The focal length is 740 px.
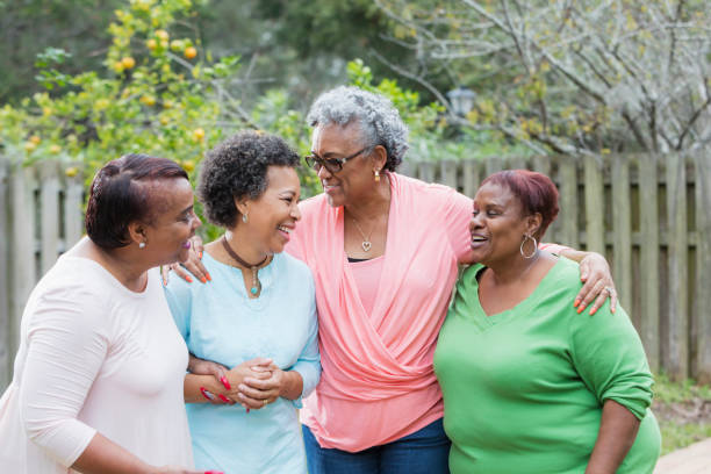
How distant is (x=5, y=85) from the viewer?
13289mm

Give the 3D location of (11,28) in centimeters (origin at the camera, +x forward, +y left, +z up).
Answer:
(1450, 675, 408)

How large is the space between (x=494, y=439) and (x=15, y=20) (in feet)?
48.8

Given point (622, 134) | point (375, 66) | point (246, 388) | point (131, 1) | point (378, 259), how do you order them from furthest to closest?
point (375, 66)
point (622, 134)
point (131, 1)
point (378, 259)
point (246, 388)

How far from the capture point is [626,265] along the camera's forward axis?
665 cm

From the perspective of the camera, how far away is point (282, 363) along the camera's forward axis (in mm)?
2531

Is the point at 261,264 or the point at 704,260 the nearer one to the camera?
the point at 261,264

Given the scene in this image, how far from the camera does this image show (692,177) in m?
6.31

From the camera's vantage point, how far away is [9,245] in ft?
18.2

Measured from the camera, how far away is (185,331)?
250 cm

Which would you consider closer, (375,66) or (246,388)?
(246,388)

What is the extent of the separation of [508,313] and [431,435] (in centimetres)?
57

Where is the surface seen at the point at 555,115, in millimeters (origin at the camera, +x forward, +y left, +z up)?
(8805, -2383, 1444)

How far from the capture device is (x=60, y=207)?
5738 millimetres

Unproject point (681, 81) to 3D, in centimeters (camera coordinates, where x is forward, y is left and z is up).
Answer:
(675, -297, 141)

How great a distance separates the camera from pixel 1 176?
5.48 metres

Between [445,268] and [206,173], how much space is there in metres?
0.97

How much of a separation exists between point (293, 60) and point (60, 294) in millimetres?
16663

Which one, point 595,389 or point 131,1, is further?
point 131,1

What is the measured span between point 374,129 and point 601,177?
4.32 m

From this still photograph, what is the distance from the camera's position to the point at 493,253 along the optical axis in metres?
2.64

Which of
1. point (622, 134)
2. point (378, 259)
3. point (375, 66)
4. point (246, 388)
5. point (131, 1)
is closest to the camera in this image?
point (246, 388)

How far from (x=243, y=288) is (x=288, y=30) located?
572 inches
